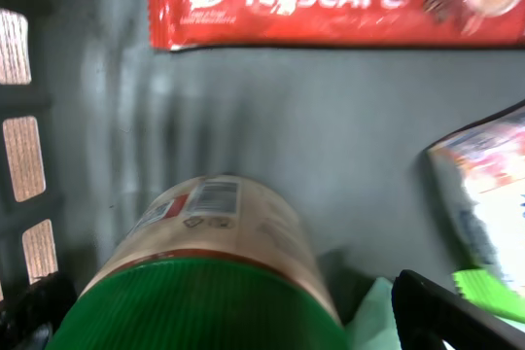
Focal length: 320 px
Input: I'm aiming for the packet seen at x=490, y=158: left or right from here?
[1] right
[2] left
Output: [1]
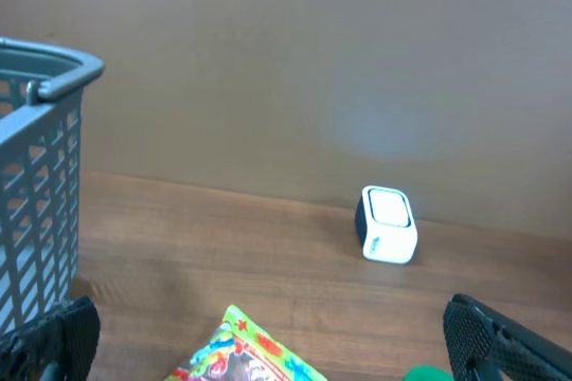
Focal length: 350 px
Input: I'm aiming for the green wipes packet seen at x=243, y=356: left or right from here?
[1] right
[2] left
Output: [2]
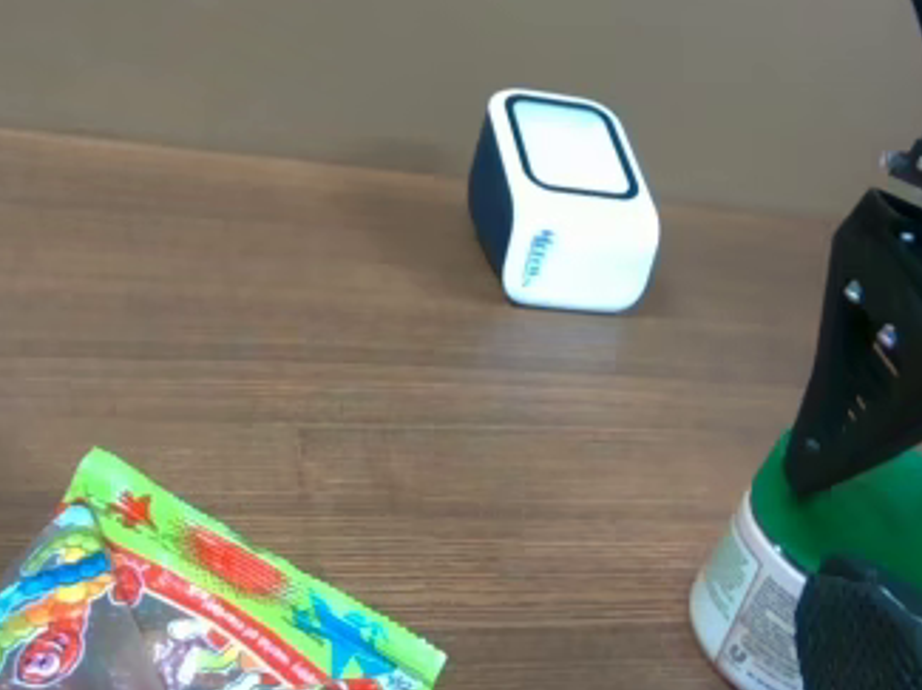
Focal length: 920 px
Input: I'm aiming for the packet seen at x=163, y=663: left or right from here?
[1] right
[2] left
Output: [2]
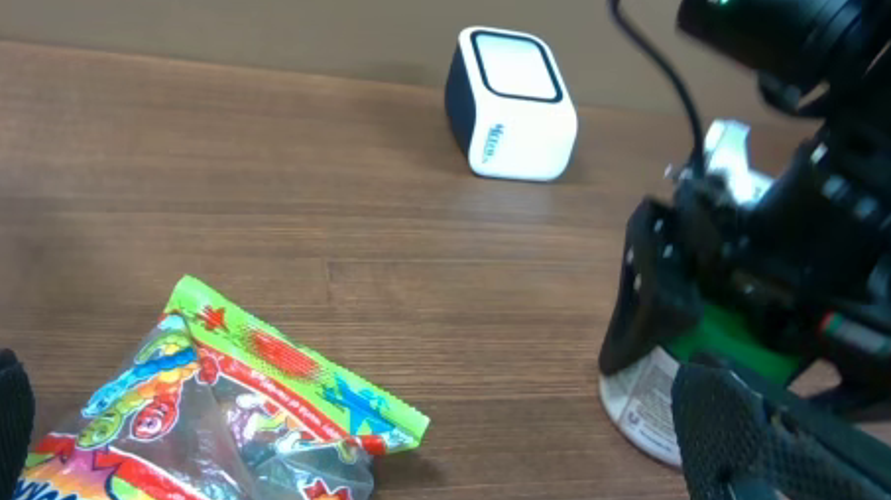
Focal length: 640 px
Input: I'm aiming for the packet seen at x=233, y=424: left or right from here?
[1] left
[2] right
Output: [1]
